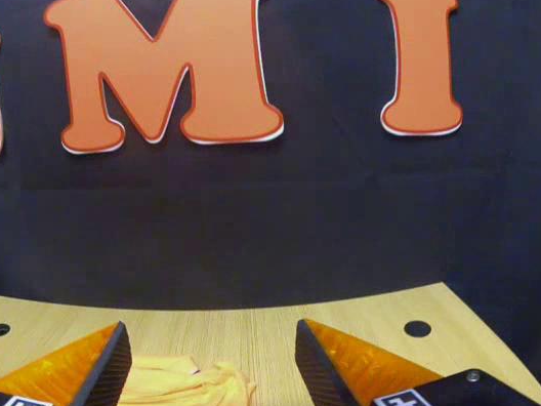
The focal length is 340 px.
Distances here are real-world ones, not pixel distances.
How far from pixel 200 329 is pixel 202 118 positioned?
0.422 meters

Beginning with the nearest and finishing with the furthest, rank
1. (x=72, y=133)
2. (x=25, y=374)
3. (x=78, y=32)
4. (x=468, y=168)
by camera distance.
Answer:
1. (x=25, y=374)
2. (x=78, y=32)
3. (x=72, y=133)
4. (x=468, y=168)

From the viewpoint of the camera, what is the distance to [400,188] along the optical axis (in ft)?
1.749

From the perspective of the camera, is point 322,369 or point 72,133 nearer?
point 322,369

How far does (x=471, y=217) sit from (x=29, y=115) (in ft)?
2.801

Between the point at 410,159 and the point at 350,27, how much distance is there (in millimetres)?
253

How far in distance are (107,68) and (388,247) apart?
592 mm

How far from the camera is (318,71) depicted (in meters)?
0.441

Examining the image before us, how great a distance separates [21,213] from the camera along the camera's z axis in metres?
0.510

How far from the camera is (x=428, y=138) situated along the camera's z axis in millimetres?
496

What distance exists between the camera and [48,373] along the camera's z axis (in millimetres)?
81

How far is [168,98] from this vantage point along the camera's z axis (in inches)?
17.34

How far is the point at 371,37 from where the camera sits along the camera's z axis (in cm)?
42.1

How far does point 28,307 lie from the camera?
57.3 centimetres

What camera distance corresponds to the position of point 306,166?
506mm

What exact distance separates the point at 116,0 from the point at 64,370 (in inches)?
20.63

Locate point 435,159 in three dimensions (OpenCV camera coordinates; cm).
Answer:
(29.0, -7.9, 51.3)

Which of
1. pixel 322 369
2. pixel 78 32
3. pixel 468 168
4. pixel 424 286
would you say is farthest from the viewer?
pixel 424 286

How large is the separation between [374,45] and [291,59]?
134mm

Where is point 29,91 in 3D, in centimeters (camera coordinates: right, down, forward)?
(-40.0, -21.7, 41.6)

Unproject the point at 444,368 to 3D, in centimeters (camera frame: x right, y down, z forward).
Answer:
(28.7, 28.7, 39.8)

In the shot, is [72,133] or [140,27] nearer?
[140,27]

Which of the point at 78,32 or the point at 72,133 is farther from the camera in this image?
the point at 72,133
